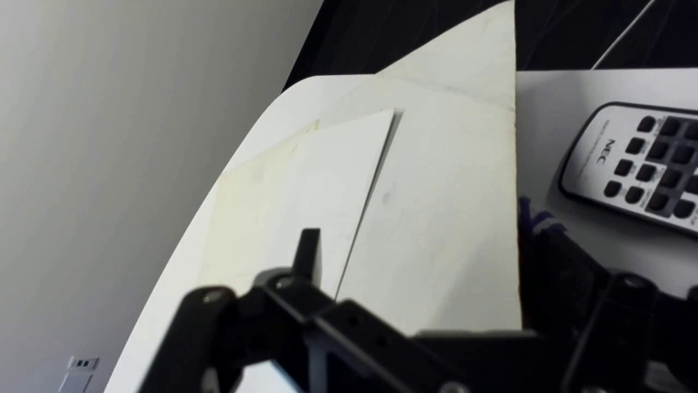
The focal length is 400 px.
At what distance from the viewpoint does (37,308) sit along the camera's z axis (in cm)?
196.3

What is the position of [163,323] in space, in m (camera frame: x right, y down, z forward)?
(-0.272, 0.181, 0.577)

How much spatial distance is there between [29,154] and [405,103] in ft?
6.96

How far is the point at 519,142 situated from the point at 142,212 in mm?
2263

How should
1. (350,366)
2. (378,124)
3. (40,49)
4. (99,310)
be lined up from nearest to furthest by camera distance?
(350,366), (378,124), (40,49), (99,310)

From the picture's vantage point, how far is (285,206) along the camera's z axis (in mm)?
332

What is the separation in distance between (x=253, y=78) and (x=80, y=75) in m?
0.83

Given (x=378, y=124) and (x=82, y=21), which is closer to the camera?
(x=378, y=124)

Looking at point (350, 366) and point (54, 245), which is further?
point (54, 245)

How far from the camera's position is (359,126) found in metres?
0.29

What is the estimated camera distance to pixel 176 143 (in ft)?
7.05

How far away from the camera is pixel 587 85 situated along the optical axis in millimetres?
215

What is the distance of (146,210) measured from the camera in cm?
214.6

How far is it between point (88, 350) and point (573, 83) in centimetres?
263.3

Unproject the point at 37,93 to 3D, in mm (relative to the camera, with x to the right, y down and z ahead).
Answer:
(-1365, -457, 1740)

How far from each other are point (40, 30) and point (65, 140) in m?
0.47

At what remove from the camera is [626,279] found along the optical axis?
116 mm

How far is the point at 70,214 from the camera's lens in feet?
6.35

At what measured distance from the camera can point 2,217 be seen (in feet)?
5.86

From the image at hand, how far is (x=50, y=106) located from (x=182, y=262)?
1.69 m

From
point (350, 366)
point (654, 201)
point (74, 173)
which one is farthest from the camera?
point (74, 173)

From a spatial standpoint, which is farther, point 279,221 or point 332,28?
point 332,28

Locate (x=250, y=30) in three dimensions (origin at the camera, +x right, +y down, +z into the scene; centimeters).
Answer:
(-56.4, -92.8, 221.0)
